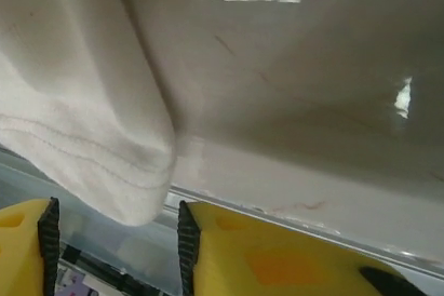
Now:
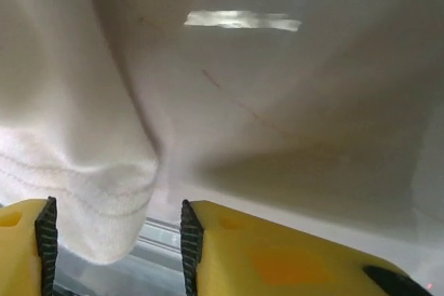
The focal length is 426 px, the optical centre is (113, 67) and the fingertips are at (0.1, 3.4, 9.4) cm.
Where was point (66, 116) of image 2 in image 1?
[92, 86]
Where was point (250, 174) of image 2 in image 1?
[268, 136]
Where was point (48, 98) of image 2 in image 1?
[76, 65]
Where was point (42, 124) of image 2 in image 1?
[72, 92]
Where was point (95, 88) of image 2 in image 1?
[116, 58]
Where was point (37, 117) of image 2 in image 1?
[67, 83]
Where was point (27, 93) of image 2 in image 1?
[57, 58]
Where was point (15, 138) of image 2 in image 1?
[50, 106]
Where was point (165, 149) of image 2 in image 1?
[186, 114]
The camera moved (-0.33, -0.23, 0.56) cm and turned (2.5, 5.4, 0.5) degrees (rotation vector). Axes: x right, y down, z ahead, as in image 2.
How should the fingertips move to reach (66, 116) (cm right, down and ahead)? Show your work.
In image 1: (92, 86)
Lens distortion: small
Without the rotation = (92, 86) rotated by (-2.5, -5.4, -0.5) degrees = (52, 105)
Shift in x = 52 - 66 = -14 px
Pixels from centre = 52 - 113 = -61 px
Depth = (focal length × move right - pixels from centre × move ahead) / shift = (426 × (-0.33) - (-61) × 0.56) / (-14) = (-140.58 - (-34.16)) / (-14) = -106.42 / (-14) = 7.6 cm
Right of the camera = (x - centre x) × depth / focal length = (66 - 113) × 7.6 / 426 = -0.8 cm
Down from the camera = (y - centre y) × depth / focal length = (116 - 67) × 7.6 / 426 = 0.9 cm
Offset = (right, down, depth) - fingertips = (-0.8, 0.9, 7.6) - (0.1, 3.4, 9.4) = (-0.9, -2.5, -1.8) cm
Would the fingertips close on that exact spot? no
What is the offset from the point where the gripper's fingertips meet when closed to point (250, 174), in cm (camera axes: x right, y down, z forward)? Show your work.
In image 1: (268, 136)
Lens distortion: small
Without the rotation = (268, 136) rotated by (-2.5, -5.4, -0.5) degrees = (226, 152)
Shift in x = 226 - 250 = -24 px
Pixels from centre = 226 - 113 = 113 px
Depth = (focal length × move right - pixels from centre × move ahead) / shift = (426 × (-0.33) - 113 × 0.56) / (-24) = (-140.58 - 63.28) / (-24) = -203.86 / (-24) = 8.5 cm
Right of the camera = (x - centre x) × depth / focal length = (250 - 113) × 8.5 / 426 = 2.7 cm
Down from the camera = (y - centre y) × depth / focal length = (174 - 67) × 8.5 / 426 = 2.1 cm
Offset = (right, down, depth) - fingertips = (2.7, 2.1, 8.5) - (0.1, 3.4, 9.4) = (2.6, -1.3, -0.9) cm
Would the fingertips close on that exact spot? maybe
